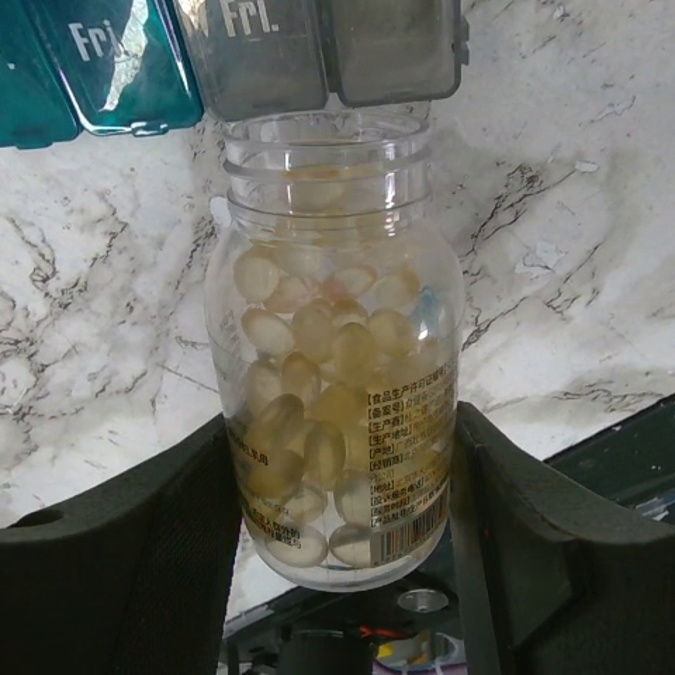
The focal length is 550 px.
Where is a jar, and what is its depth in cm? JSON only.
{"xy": [335, 280], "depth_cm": 9.4}
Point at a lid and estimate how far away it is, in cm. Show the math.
Pixel: (269, 56)
Edge pixels: (191, 60), (466, 60)
Apparent size = 466 - 191 = 275 px
True size ≈ 5.8 cm
Distance = focal length * true size / apparent size = 550 * 5.8 / 275 = 11.6 cm
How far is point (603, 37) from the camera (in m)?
0.129
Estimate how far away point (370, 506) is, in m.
0.110
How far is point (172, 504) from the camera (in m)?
0.087
